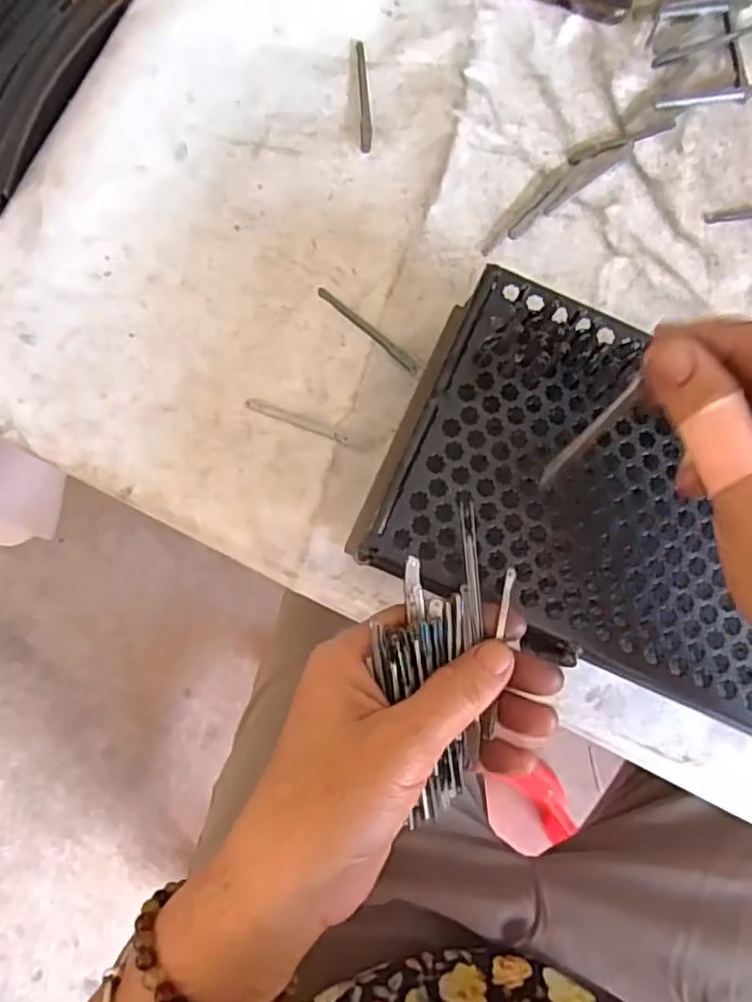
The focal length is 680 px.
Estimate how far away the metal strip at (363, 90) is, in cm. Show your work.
Edges: (361, 41), (367, 154)
Actual size ≈ 6.2 cm
Size in the image = √((367 − 361)² + (154 − 41)²) = 113 px
Depth = focal length × actual size / size in the image = 680 × 6.2 / 113 = 37.3 cm
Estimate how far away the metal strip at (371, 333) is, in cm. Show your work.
Edges: (318, 288), (418, 371)
Actual size ≈ 6.8 cm
Size in the image = √((418 − 318)² + (371 − 288)²) = 130 px
Depth = focal length × actual size / size in the image = 680 × 6.8 / 130 = 35.6 cm
